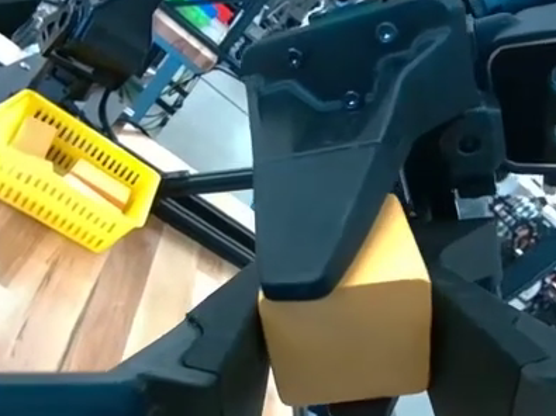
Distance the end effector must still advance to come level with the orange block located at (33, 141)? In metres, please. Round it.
Around 0.35 metres to go.
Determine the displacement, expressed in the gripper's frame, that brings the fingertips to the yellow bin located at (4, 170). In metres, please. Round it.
The gripper should go 0.26 metres left, 0.05 metres down and 0.27 metres forward.
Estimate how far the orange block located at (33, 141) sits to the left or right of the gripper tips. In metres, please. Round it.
0.28 metres left or so.
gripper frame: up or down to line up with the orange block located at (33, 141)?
You'd move down.
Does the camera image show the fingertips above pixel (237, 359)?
Yes.
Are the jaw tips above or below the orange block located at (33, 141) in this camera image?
In the camera image, the jaw tips are below the orange block located at (33, 141).
